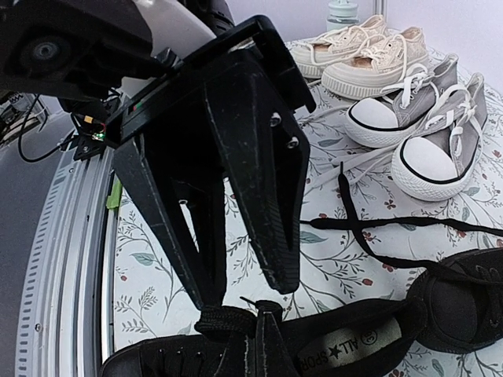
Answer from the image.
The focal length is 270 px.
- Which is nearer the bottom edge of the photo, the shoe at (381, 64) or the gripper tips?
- The gripper tips are closer to the bottom edge than the shoe at (381, 64).
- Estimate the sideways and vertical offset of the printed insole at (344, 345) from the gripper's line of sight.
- Needs 67 mm right and 90 mm down to point at the printed insole at (344, 345).
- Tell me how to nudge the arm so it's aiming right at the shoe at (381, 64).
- Move the gripper 203 mm right and 109 mm up.
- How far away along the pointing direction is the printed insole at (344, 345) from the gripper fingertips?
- 38 mm from the fingertips.
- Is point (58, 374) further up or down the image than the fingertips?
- Point (58, 374) is further down in the image.
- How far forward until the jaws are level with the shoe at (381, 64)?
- Looks like 344 mm.
